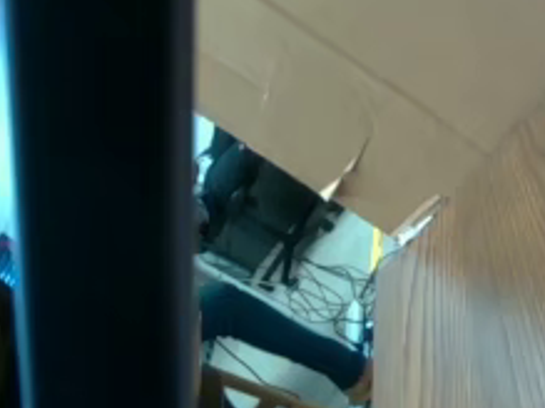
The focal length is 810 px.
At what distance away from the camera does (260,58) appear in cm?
87.1

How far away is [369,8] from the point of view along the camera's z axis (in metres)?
0.834

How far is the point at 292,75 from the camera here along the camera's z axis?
0.877m

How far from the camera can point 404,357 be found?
0.800 metres

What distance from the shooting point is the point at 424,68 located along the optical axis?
0.857 m

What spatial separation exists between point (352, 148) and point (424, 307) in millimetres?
198

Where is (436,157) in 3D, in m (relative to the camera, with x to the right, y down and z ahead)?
(0.177, -0.049, 0.903)

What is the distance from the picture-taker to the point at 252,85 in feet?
2.906

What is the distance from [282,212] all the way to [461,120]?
9.181ft

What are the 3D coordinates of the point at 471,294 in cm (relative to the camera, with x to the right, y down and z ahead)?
(18.1, 8.4, 75.5)

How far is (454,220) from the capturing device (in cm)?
88.0

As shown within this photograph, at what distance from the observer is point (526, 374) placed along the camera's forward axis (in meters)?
0.614

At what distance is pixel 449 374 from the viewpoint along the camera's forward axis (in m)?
0.708

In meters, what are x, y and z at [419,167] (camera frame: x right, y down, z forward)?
(0.160, -0.039, 0.912)
